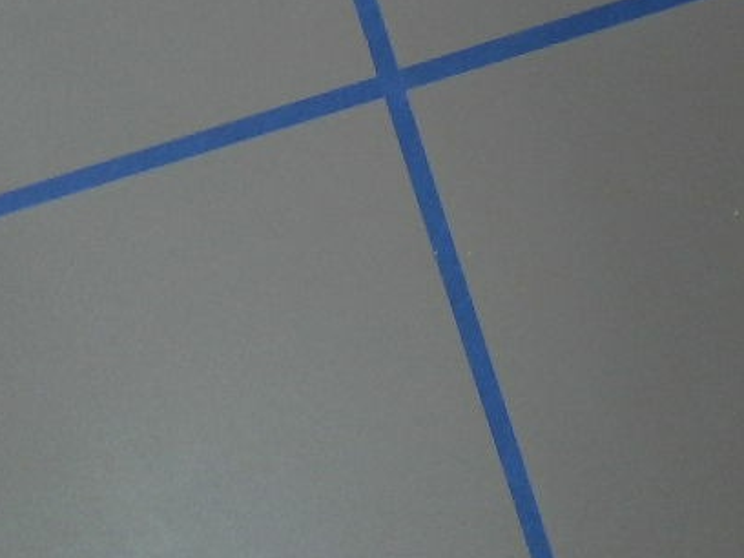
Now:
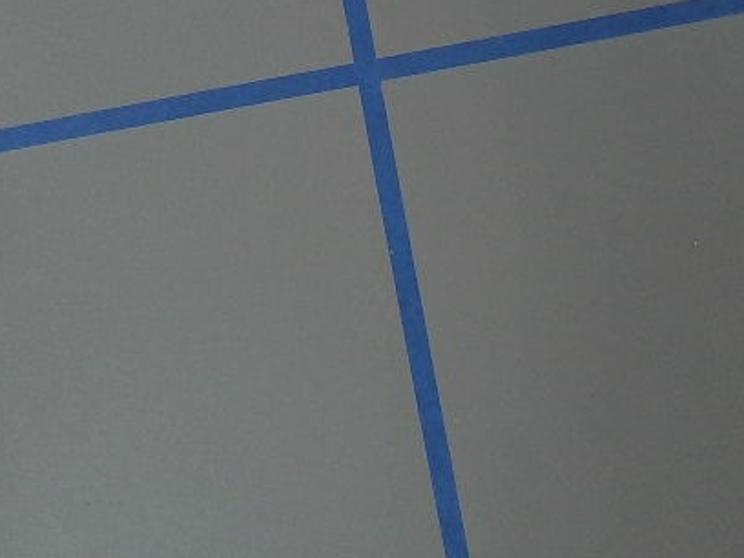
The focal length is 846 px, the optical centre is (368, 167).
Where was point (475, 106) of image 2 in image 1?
[500, 104]
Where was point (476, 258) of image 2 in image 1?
[518, 250]
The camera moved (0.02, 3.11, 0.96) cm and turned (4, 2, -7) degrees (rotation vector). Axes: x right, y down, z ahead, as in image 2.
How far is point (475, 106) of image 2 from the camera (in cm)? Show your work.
Match in image 1: (500, 104)
Lens distortion: small
Corrected for the turn = (500, 104) rotated by (-4, -2, 7) degrees = (473, 178)
Disparity in y = 178 - 106 = 72 px
Pixels from centre = 178 - 167 = 11 px
Depth = (focal length × move down - pixels from centre × move ahead) / disparity = (846 × 3.11 - 11 × 0.96) / 72 = (2631.06 - 10.56) / 72 = 2620.5 / 72 = 36.4 cm
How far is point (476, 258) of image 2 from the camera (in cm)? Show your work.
Match in image 1: (518, 250)
Lens distortion: small
Corrected for the turn = (518, 250) rotated by (-4, -2, 7) degrees = (474, 325)
Disparity in y = 325 - 258 = 67 px
Pixels from centre = 325 - 167 = 158 px
Depth = (focal length × move down - pixels from centre × move ahead) / disparity = (846 × 3.11 - 158 × 0.96) / 67 = (2631.06 - 151.68) / 67 = 2479.38 / 67 = 37.0 cm
